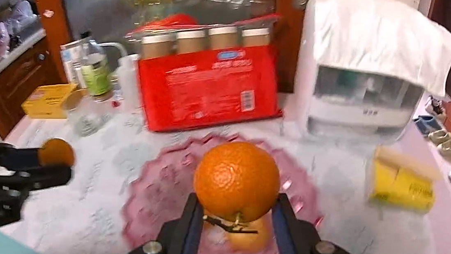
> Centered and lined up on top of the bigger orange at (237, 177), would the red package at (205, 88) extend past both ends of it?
Yes.
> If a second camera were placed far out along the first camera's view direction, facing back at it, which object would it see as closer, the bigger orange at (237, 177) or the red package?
The red package.
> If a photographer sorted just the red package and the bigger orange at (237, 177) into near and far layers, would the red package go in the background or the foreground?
The background.
